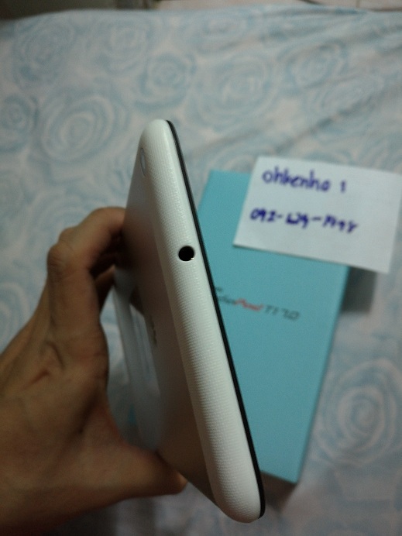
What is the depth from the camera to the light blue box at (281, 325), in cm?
32.0
